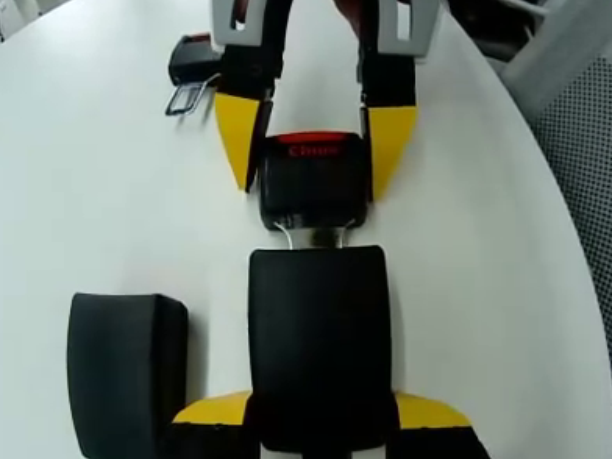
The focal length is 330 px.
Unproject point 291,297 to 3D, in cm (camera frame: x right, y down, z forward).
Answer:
(-0.5, 2.2, 10.6)

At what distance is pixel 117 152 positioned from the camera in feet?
0.618

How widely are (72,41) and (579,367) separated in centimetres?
57.4

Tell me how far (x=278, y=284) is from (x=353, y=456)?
0.076m

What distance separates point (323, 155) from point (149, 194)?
0.100m

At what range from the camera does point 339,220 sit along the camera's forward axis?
0.140 meters

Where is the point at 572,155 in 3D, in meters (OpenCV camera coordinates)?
(0.187, -0.054, 0.174)

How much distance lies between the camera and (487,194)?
0.523 ft

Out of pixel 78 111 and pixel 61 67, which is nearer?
pixel 78 111

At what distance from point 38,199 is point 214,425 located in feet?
0.679

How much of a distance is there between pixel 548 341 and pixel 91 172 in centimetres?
28.0

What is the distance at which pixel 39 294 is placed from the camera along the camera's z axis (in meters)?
0.145

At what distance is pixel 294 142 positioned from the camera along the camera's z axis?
0.145 metres

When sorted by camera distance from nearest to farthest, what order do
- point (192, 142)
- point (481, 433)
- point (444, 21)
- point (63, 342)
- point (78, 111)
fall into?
1. point (481, 433)
2. point (63, 342)
3. point (192, 142)
4. point (78, 111)
5. point (444, 21)

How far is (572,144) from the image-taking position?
173 mm

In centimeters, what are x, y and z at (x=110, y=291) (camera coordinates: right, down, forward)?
(-9.9, 3.1, 14.5)

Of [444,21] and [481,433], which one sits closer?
[481,433]

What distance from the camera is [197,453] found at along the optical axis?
0.216ft

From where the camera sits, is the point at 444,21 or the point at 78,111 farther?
the point at 444,21

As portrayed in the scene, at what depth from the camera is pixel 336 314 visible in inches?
4.02

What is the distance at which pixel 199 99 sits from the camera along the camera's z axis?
7.95 inches

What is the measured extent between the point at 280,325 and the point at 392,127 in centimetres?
9.2

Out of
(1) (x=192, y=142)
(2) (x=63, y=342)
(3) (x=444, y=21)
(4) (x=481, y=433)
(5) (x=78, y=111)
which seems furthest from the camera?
(3) (x=444, y=21)
